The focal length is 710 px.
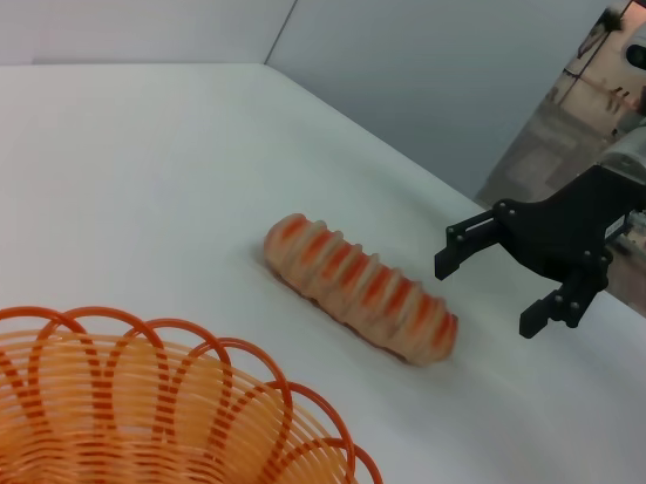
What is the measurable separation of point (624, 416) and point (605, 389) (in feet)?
0.097

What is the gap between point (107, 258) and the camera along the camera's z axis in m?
0.388

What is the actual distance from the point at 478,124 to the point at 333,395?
599 millimetres

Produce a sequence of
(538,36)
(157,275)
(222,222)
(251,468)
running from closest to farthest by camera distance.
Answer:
1. (251,468)
2. (157,275)
3. (222,222)
4. (538,36)

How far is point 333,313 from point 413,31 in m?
0.517

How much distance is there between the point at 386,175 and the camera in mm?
743

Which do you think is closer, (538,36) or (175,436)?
(175,436)

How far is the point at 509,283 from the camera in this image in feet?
2.140

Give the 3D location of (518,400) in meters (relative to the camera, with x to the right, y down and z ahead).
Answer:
(0.131, 0.106, 0.478)

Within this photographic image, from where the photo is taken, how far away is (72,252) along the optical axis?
1.236 ft

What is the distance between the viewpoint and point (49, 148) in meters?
0.455

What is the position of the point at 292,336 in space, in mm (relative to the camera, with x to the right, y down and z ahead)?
(-18, 55, 411)

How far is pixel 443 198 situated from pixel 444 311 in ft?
1.086

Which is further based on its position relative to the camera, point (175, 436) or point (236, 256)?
point (236, 256)

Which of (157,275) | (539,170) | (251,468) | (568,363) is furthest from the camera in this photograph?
(539,170)

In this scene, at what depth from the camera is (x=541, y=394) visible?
501 millimetres

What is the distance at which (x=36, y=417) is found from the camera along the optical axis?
0.867 ft

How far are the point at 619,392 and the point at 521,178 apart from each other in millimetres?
2928

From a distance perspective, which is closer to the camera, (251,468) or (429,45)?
(251,468)

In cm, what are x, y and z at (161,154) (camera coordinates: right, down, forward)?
(-11.8, -6.4, 52.5)

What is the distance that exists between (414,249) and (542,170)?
3.308 m

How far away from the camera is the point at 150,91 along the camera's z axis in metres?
0.616

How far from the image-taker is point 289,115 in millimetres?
748
